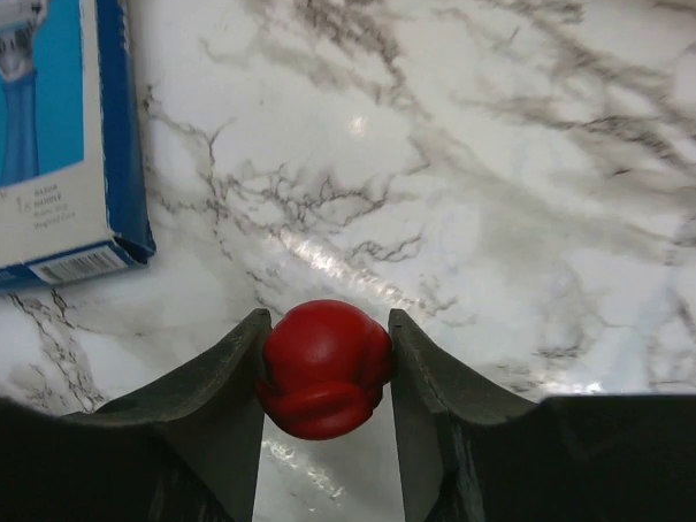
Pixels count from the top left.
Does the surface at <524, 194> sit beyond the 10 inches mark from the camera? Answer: No
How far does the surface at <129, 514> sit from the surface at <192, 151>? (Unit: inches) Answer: About 8.0 inches
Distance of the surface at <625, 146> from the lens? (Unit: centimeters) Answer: About 19.8 centimeters
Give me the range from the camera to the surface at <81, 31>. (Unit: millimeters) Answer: About 226 millimeters
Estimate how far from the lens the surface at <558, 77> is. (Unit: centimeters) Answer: About 21.1 centimeters
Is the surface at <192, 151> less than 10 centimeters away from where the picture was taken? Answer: No
